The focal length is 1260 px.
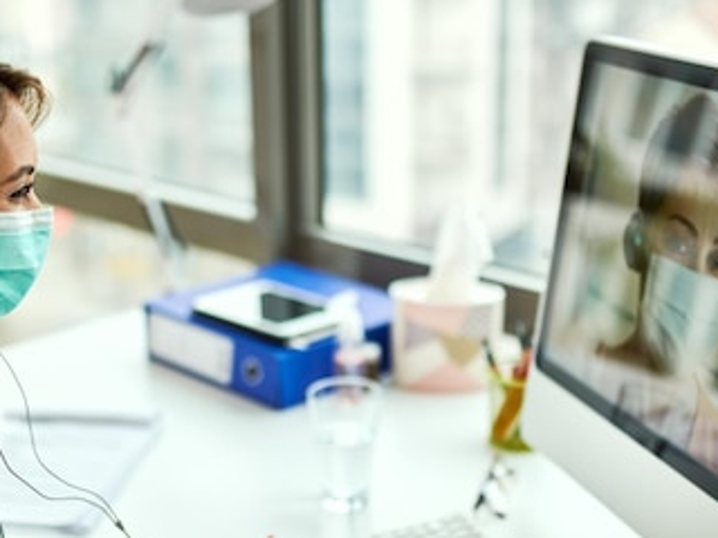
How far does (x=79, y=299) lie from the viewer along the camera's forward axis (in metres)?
3.04

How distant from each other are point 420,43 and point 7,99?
1214 millimetres

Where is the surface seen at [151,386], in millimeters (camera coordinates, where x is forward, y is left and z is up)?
(1826, 304, -172)

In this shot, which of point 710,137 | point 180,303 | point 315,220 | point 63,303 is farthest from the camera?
point 63,303

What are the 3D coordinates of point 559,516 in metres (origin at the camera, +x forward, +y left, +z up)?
(1.44, -0.23, -0.28)

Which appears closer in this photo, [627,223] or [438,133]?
[627,223]

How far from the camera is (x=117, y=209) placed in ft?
8.44

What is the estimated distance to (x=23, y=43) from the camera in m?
2.96

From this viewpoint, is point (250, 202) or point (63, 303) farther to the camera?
point (63, 303)

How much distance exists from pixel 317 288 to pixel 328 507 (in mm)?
617

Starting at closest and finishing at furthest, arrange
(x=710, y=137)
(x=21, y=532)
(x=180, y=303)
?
1. (x=710, y=137)
2. (x=21, y=532)
3. (x=180, y=303)

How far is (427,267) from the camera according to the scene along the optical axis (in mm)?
2037

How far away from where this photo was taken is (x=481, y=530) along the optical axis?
139 centimetres

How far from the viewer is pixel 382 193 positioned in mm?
2337

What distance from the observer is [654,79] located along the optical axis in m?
1.24

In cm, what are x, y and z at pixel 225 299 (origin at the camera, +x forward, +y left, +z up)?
(189, 20, -5)

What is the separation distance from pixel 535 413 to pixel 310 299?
554mm

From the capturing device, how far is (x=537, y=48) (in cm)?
206

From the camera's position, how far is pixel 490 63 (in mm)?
2161

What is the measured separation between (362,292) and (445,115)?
46 centimetres

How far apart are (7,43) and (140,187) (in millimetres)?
868

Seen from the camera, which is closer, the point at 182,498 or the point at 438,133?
the point at 182,498

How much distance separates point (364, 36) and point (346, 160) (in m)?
0.22
